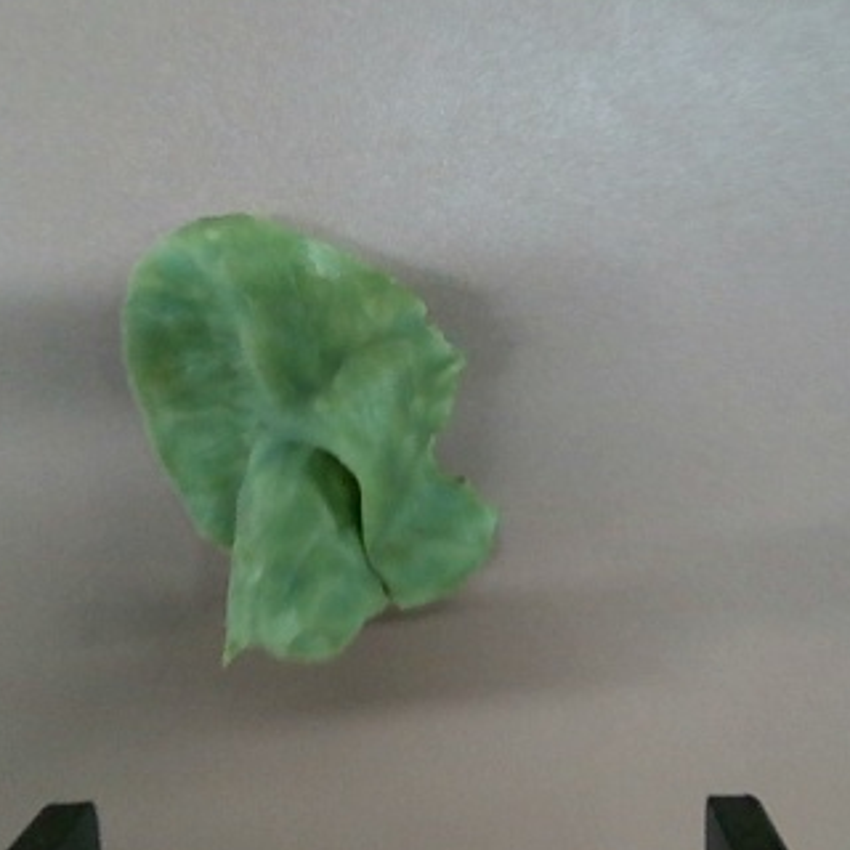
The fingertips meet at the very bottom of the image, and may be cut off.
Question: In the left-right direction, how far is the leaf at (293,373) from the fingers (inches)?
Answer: left 1.3

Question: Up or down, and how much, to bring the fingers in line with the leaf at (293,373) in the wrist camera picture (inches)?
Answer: up 2.6

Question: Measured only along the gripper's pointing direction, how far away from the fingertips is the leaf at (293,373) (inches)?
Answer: 3.7

